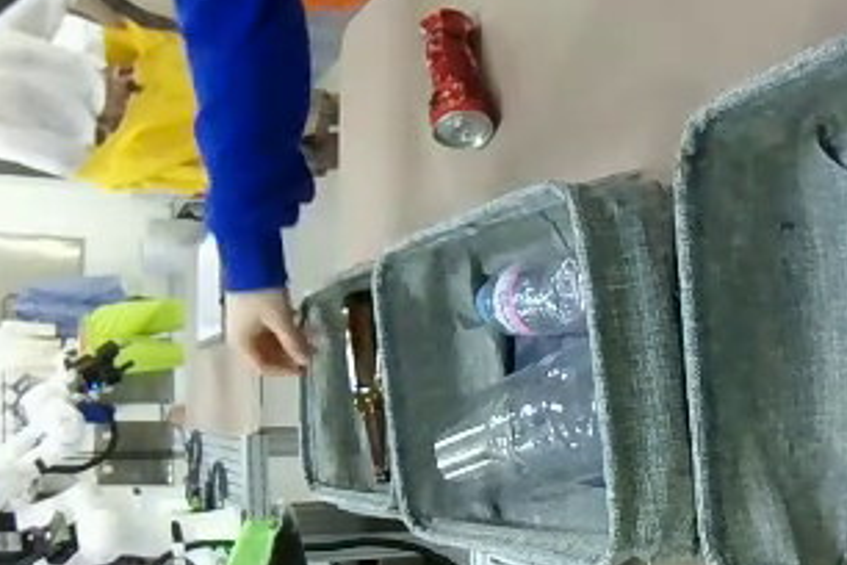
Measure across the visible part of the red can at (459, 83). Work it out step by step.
Actual size ≈ 12.9 cm
Opposite edges: (453, 8), (466, 149)
Size in pixels = sqrt((466 - 453)^2 + (149 - 8)^2) = 142 px
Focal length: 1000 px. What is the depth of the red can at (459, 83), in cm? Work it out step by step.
Depth = focal length * actual size / size in pixels = 1000 * 12.9 / 142 = 90.8 cm
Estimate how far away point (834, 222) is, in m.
0.47
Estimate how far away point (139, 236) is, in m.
5.64
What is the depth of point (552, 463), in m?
0.64
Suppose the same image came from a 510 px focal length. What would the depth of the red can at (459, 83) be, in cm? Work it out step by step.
Depth = focal length * actual size / size in pixels = 510 * 12.9 / 142 = 46.3 cm
